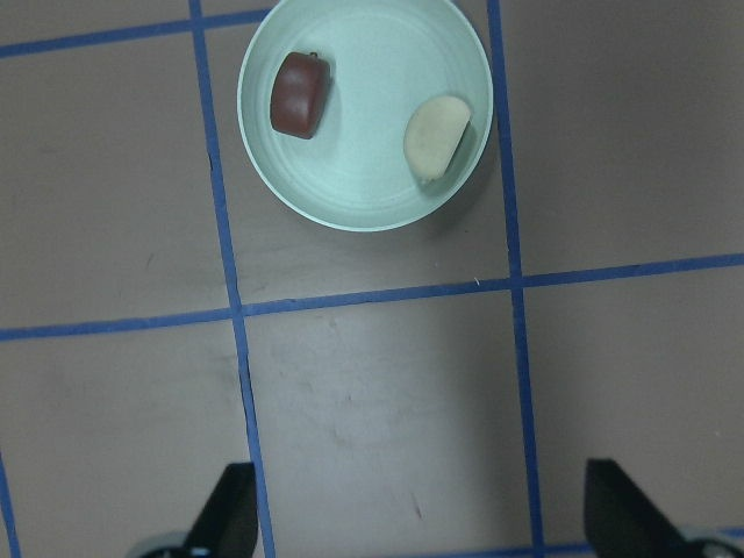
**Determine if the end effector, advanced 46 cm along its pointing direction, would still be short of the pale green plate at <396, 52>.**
no

